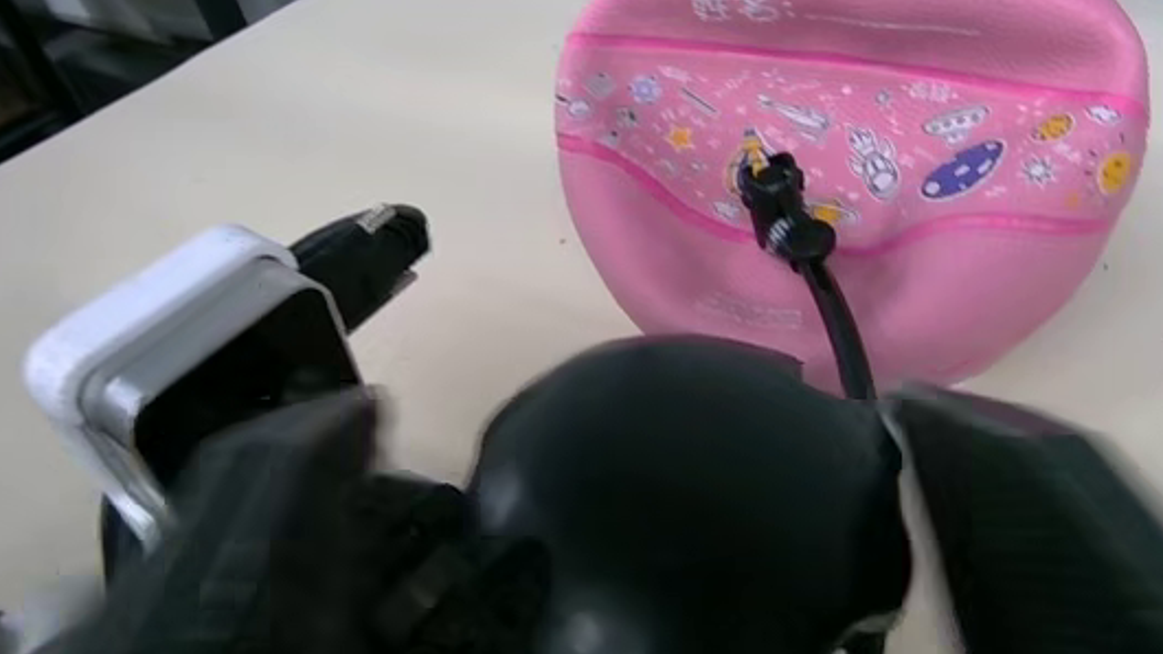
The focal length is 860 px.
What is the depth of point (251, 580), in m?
0.065
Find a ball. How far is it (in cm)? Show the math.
Location: (881, 126)
Opposite edges: (555, 130), (1145, 151)
Apparent size = √((1145 − 555)² + (151 − 130)²) = 590 px
Actual size ≈ 16.5 cm
Distance = focal length × actual size / apparent size = 860 × 16.5 / 590 = 24.1 cm
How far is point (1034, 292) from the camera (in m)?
0.229
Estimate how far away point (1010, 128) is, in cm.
23.5
